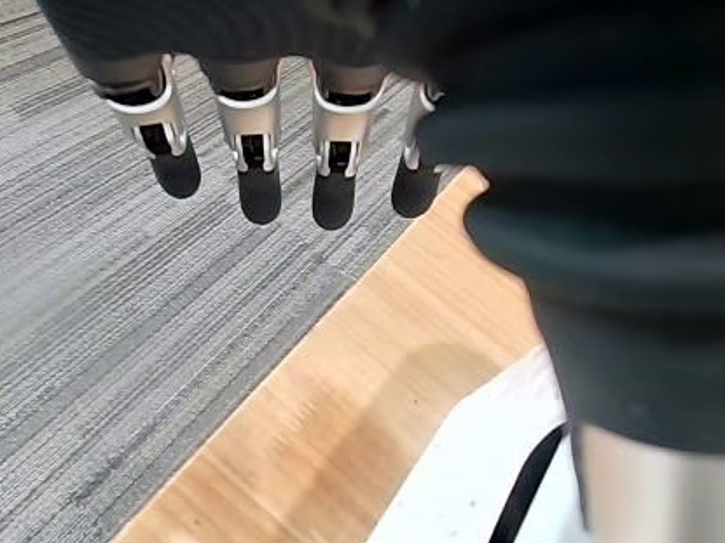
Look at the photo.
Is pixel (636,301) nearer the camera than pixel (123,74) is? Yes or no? yes
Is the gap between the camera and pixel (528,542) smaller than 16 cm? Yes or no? yes
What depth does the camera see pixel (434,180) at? around 14.7 cm
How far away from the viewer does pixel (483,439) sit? around 16.3 cm
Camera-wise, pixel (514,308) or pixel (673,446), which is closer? pixel (673,446)
